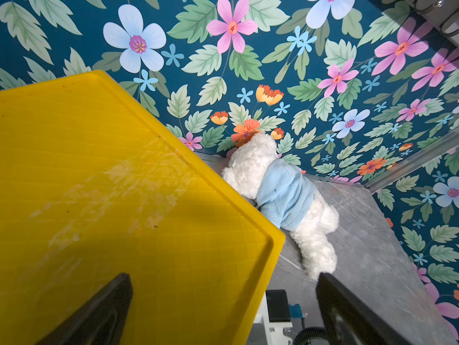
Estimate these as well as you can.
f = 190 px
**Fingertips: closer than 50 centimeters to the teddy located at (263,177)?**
yep

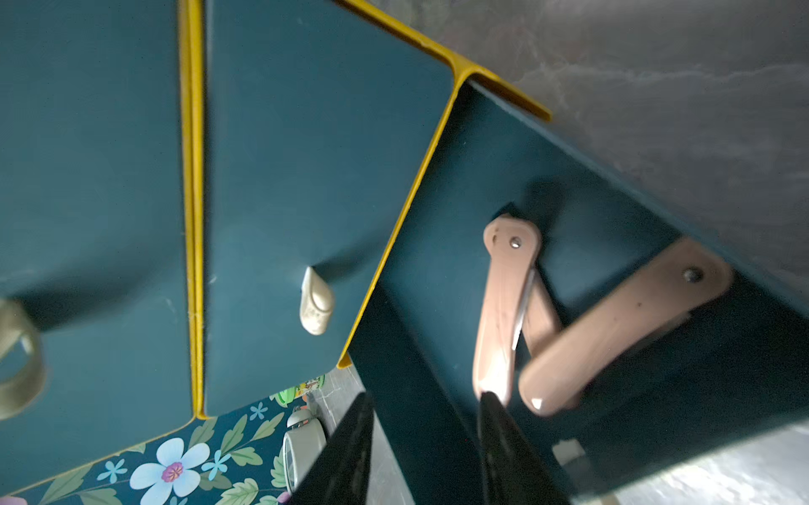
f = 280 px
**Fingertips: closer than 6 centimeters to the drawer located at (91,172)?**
nope

